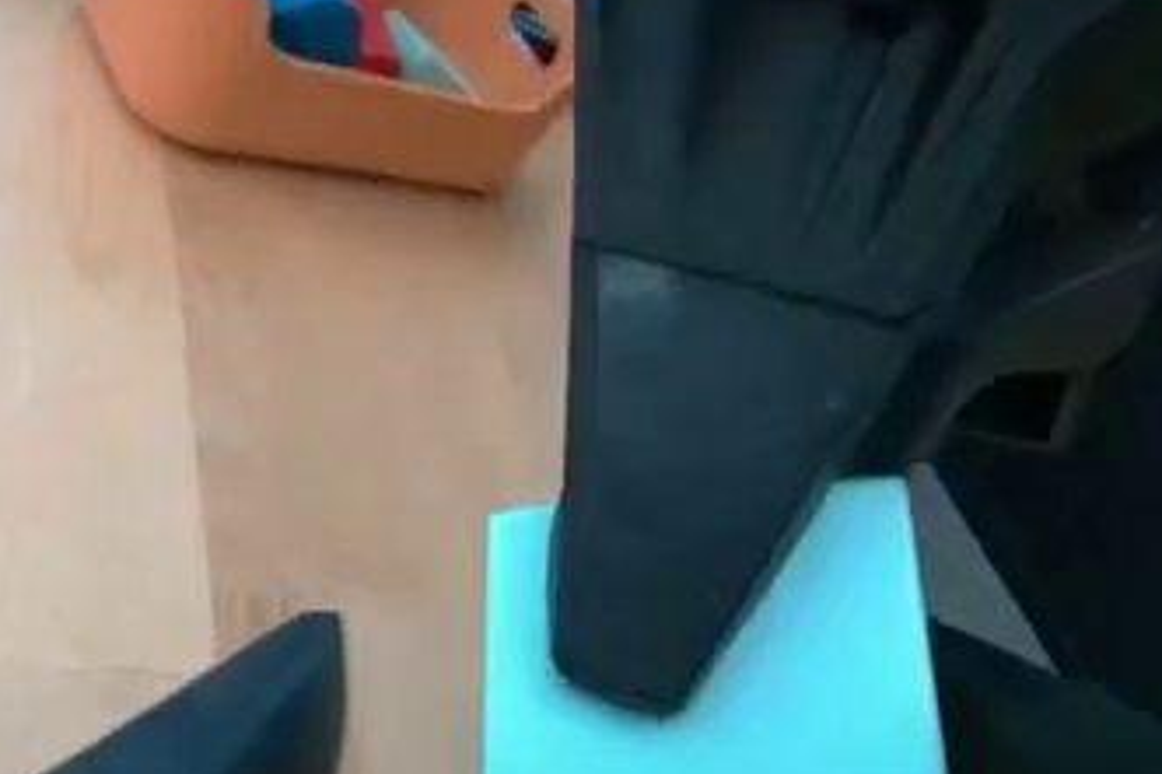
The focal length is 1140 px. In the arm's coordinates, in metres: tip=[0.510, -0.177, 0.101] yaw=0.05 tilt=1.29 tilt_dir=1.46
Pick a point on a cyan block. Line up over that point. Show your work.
Cyan block: at (719, 684)
Where the gripper would land: (604, 683)
Gap right in the image: about 0.000 m
Gap up in the image: about -0.012 m
Image right, in the arm's axes = (cos(yaw), sin(yaw)) = (cos(0.05), sin(0.05)) = (0.999, 0.050)
Image up, in the arm's axes = (-sin(yaw), cos(yaw)) = (-0.050, 0.999)
Move = gap right * image right + gap up * image up = 0.000 * (0.999, 0.050) + (-0.012) * (-0.050, 0.999) = (0.001, -0.012) m
Goal = tip + move = (0.510, -0.177) + (0.001, -0.012) = (0.511, -0.189) m
Distance to move = sqrt(0.001^2 + (-0.012)^2) = 0.012 m
Lined up before the move (within 0.02 m)? 0.012 < 0.02, so yes
